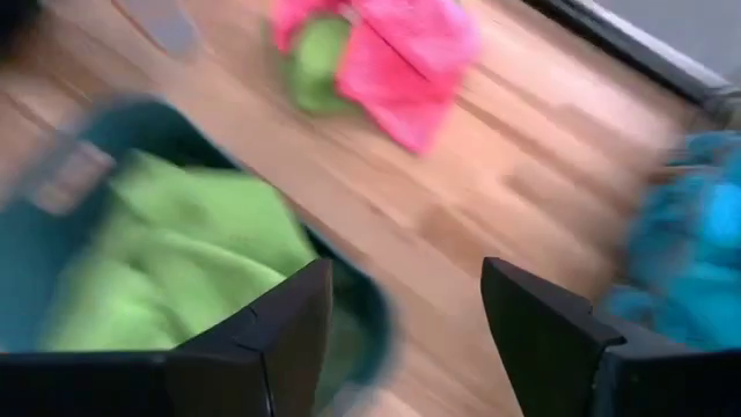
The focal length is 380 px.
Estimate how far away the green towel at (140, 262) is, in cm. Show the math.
Actual span: about 18.7 cm
Endpoints: (54, 320), (262, 182)
Apparent span = sqrt((262 - 54)^2 + (320 - 182)^2) = 250 px
Distance from the camera = focal length * actual span / apparent span = 380 * 18.7 / 250 = 28.4 cm
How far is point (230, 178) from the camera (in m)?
0.279
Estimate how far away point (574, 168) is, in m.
0.377
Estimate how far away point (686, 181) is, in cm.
31.5
